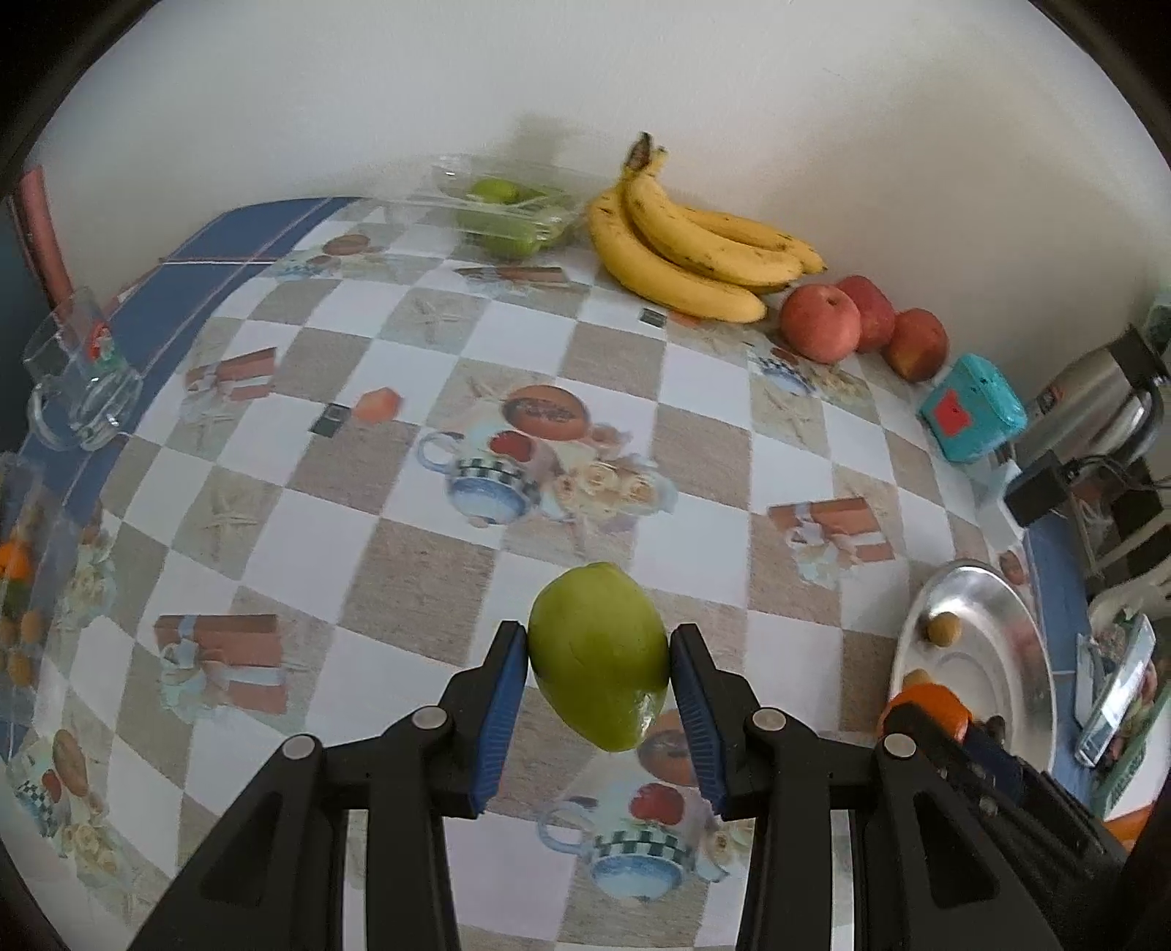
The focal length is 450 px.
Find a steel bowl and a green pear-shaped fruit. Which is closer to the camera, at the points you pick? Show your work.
Steel bowl: at (961, 589), depth ≈ 23.9 cm
Green pear-shaped fruit: at (595, 632), depth ≈ 10.9 cm
Compare the depths: 10.9 < 23.9
Closer: green pear-shaped fruit
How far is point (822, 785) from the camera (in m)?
0.057
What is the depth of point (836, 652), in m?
0.223
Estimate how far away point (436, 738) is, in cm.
7.1
